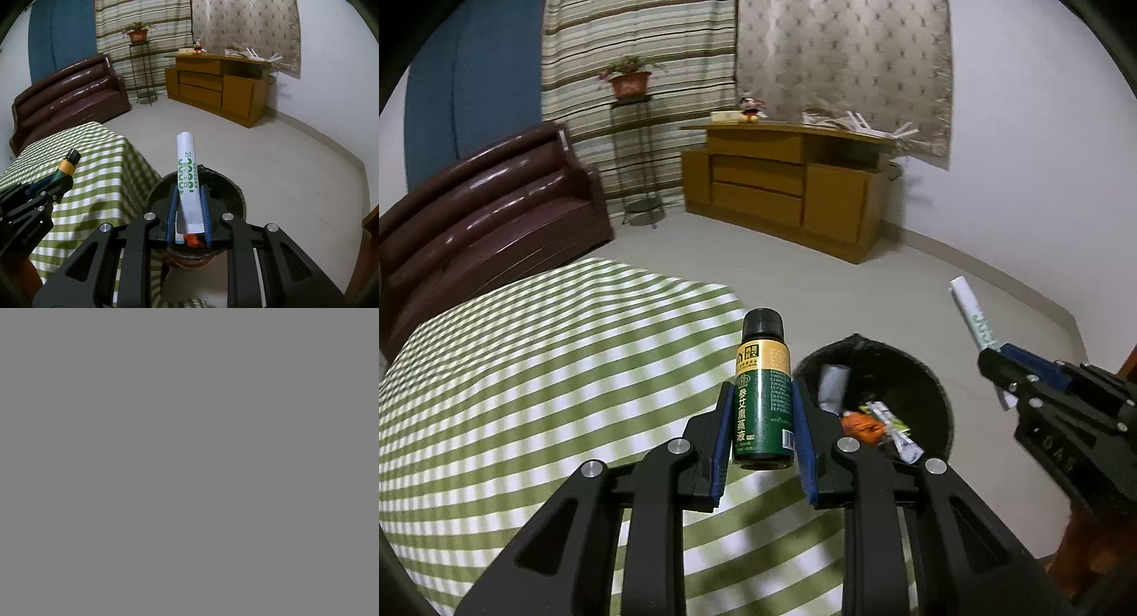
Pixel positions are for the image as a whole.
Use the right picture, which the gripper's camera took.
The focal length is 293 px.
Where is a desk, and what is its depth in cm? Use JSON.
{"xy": [522, 379], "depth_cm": 18.5}
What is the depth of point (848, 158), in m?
1.354
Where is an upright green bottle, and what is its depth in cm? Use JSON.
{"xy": [764, 403], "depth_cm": 10.8}
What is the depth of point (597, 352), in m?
0.212
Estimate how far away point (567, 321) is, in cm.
25.9
